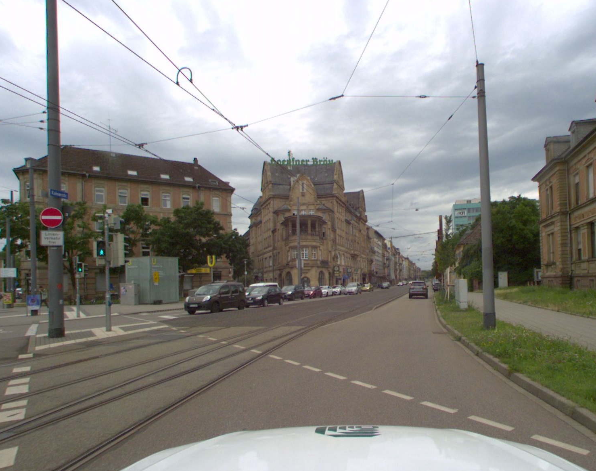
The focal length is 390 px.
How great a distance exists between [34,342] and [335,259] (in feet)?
216

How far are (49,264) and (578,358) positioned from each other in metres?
48.8

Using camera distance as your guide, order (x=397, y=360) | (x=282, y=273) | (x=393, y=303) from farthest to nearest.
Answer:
(x=282, y=273)
(x=393, y=303)
(x=397, y=360)

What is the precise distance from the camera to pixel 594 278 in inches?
998

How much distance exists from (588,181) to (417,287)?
15773 millimetres

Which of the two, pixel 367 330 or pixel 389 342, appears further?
pixel 367 330

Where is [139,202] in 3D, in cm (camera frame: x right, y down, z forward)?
(-2047, -408, 5476)

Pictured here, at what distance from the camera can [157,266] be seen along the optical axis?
1408 inches

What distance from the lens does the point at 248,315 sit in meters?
19.7

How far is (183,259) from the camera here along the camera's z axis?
48.0 metres

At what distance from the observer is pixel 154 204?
181 feet

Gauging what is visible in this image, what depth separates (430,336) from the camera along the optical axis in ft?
33.7

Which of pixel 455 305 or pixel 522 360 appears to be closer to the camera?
pixel 522 360

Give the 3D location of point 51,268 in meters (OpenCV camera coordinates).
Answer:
(-28.48, 4.02, 49.01)

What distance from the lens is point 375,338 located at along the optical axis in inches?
396

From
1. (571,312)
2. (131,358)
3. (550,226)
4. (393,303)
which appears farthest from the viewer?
(550,226)

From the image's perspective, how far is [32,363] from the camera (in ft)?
27.9

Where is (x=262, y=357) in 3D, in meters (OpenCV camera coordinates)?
(-0.72, 2.50, 8.01)

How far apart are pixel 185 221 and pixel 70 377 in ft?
133

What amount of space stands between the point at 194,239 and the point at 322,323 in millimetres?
38465

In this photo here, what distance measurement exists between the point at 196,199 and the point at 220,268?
1016 centimetres

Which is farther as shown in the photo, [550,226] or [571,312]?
[550,226]

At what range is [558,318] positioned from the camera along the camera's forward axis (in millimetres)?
12128
